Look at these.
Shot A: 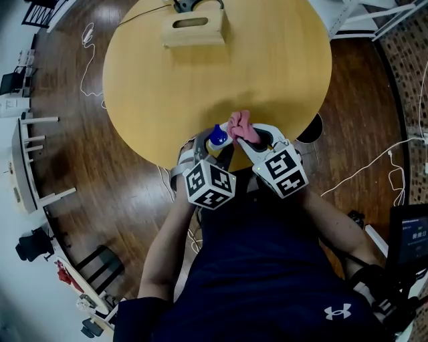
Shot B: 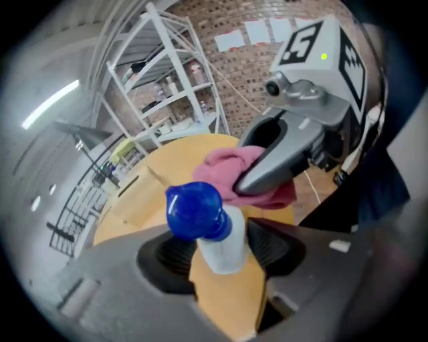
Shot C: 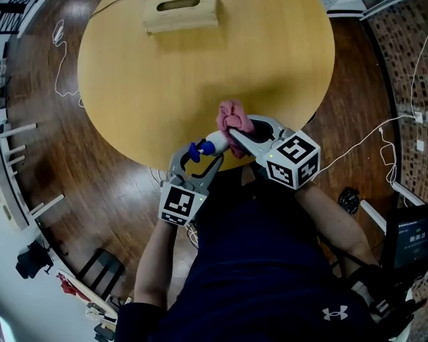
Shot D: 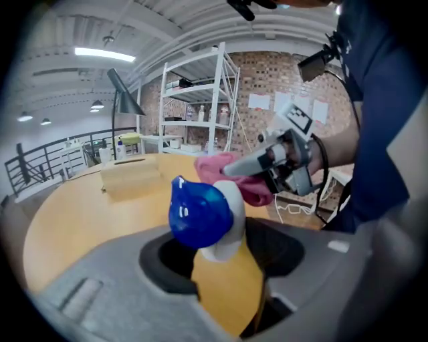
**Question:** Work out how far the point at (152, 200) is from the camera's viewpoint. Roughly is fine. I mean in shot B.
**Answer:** 348 millimeters.

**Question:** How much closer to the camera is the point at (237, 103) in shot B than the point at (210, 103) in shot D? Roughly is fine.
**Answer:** 260 millimeters.

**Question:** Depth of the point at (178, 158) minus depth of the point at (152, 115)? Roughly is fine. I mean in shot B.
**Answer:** -1203 millimeters.

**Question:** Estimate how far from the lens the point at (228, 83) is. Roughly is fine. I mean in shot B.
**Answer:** 1005 millimeters.

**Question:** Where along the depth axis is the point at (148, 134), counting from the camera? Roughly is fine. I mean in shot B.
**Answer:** 1393 millimeters.

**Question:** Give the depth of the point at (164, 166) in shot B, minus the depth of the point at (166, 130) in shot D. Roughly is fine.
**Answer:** -1601 millimeters.

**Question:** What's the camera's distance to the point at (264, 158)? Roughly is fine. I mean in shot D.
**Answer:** 133 millimeters.

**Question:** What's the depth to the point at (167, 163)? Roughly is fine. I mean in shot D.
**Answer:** 567 millimeters.

